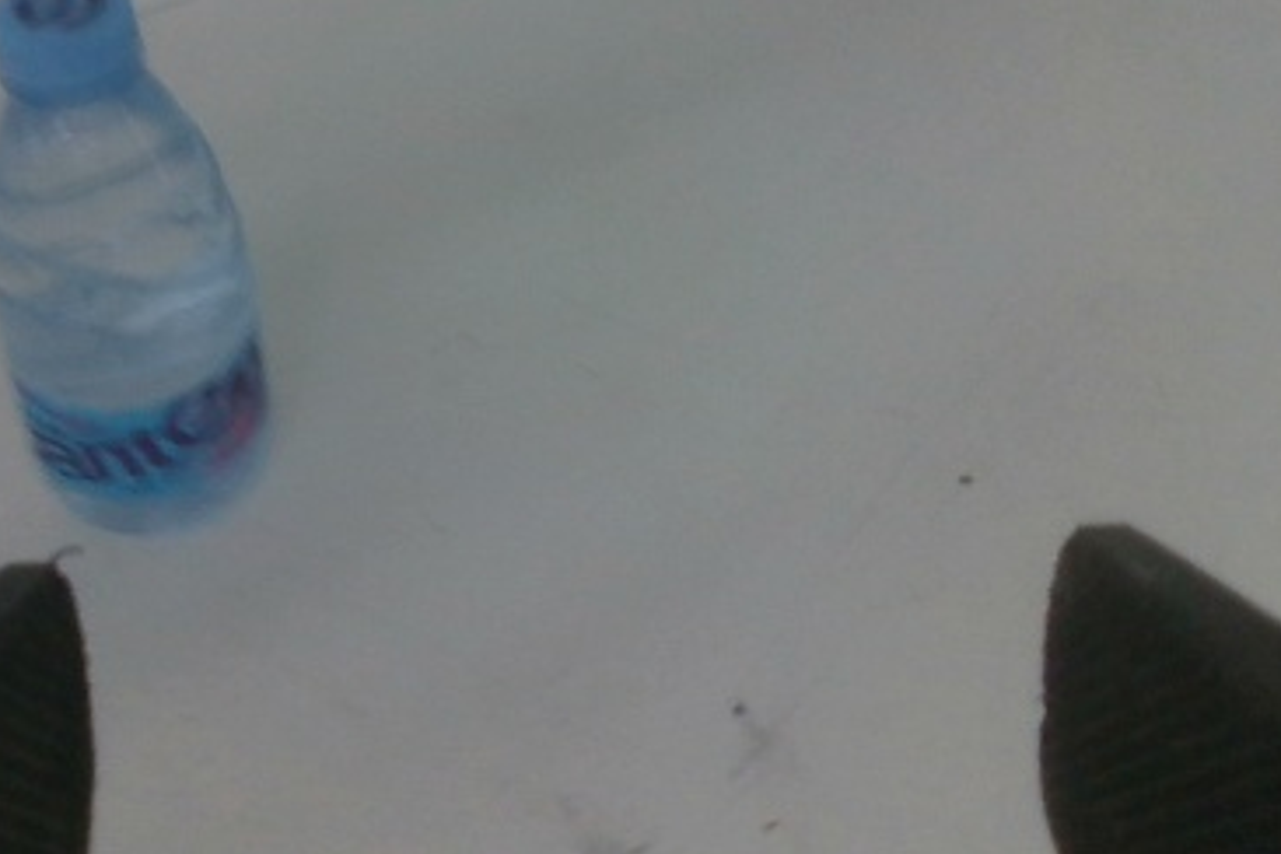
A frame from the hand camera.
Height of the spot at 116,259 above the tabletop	10.7 centimetres.
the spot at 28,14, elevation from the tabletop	16.5 centimetres.
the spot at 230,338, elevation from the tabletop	6.5 centimetres.
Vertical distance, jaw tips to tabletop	27.1 centimetres.
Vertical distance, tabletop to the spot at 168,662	0.0 centimetres.
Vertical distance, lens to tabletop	37.6 centimetres.
